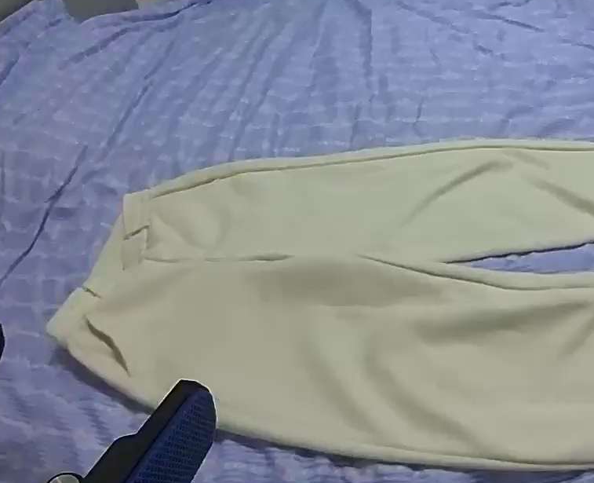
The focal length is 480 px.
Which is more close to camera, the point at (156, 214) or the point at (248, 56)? The point at (156, 214) and the point at (248, 56) differ in depth, and the closer of them is the point at (156, 214).
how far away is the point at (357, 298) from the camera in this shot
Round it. From the viewpoint of this photo, the point at (357, 298) is 54cm away.
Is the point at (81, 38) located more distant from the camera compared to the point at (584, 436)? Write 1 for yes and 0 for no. 1
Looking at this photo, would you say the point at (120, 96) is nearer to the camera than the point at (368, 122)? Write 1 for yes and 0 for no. 0
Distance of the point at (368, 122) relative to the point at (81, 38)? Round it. The segment joining the point at (81, 38) and the point at (368, 122) has a length of 84cm.
